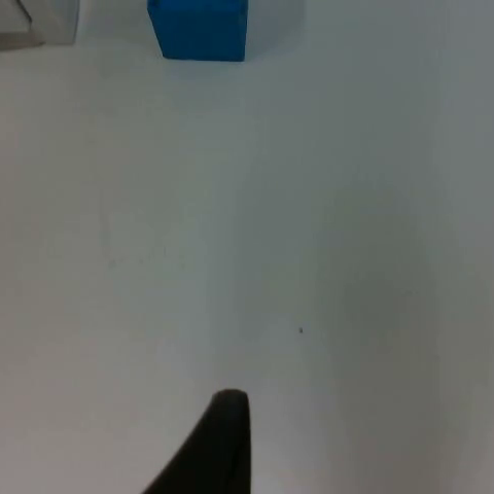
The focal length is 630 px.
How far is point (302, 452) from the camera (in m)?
0.33
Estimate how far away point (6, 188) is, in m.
0.37
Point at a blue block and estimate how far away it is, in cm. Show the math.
Location: (193, 30)
Endpoints: (154, 30), (246, 30)
Size in the image = 246 − 154 = 92 px
Real size ≈ 5.2 cm
Distance from the camera = focal length × real size / size in the image = 630 × 5.2 / 92 = 35.6 cm
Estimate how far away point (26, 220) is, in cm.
36.8
